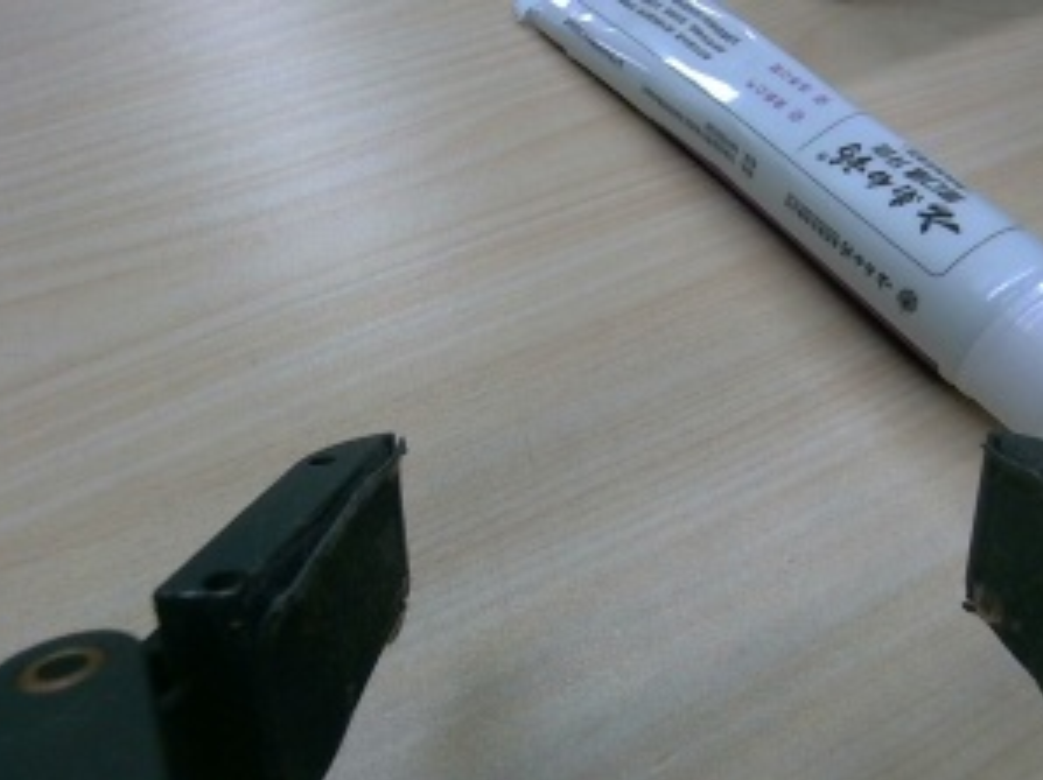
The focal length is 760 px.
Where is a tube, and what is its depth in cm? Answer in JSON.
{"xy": [841, 183], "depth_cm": 15.6}
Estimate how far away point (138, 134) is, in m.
0.200
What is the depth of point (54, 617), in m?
0.125
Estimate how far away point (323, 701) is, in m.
0.072
